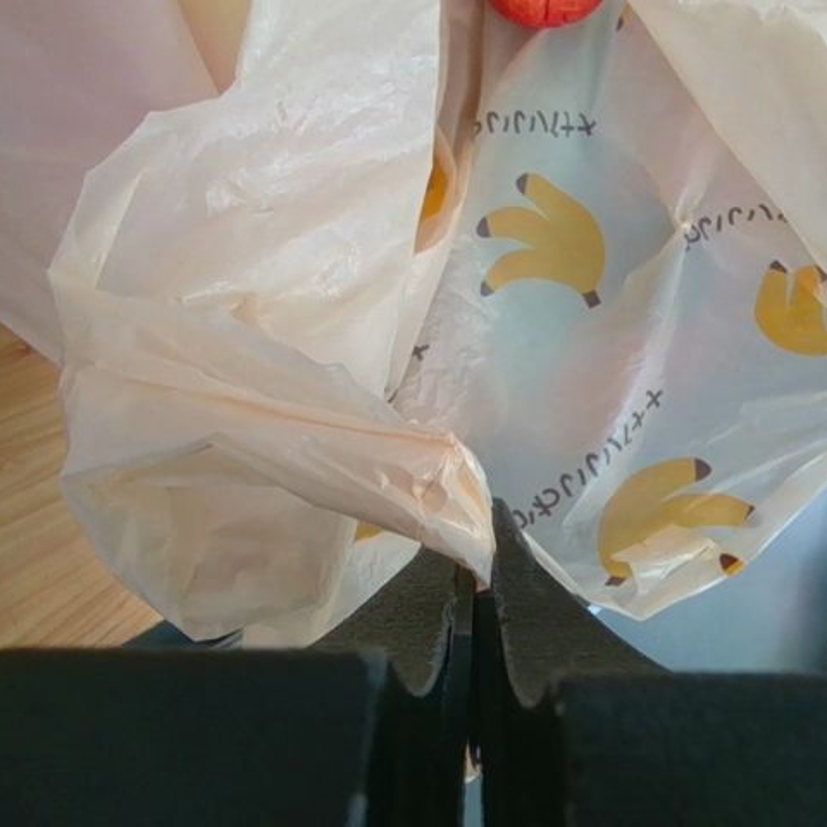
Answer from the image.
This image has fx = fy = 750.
Is the bag at pixel (748, 224) positioned to the left or right of the gripper in this frame?
A. left B. right
B

Is the bag at pixel (748, 224) still farther away than 210 millimeters along the line the tool tip is pointing?
A. No B. Yes
A

